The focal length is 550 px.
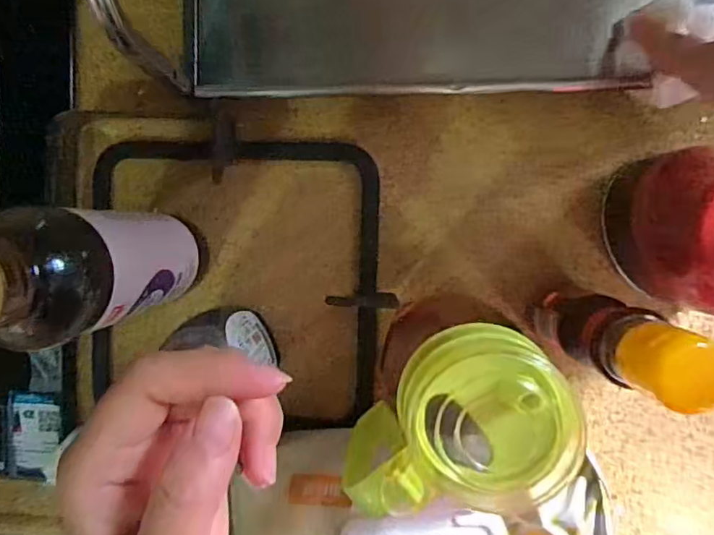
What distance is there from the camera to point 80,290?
22.0cm

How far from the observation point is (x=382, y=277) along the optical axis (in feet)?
1.280

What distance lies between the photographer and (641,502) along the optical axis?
0.406 metres

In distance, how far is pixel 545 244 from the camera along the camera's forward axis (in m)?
0.391

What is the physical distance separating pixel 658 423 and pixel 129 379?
0.372 meters

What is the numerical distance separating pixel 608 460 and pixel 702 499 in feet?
0.216

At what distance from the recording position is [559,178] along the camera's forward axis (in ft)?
1.280

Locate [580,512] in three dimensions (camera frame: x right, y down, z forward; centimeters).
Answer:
(13.0, 14.5, 34.6)

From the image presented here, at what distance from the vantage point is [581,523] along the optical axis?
34.4 centimetres

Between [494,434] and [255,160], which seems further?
[255,160]

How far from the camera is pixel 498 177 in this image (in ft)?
1.278

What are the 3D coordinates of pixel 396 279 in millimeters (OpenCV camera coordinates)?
(26, 8, 392)

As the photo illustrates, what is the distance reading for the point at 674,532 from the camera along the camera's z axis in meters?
0.408

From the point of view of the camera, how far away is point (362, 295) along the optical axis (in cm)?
39.0

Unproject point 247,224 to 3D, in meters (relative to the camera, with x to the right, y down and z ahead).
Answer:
(-0.082, -0.032, 0.395)

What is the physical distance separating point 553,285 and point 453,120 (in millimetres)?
133

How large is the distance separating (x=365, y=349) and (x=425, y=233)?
9.1 cm

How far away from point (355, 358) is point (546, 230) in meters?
0.158

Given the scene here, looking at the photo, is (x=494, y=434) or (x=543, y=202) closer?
(x=494, y=434)

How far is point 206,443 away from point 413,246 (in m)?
0.263

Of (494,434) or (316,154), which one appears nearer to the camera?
(494,434)
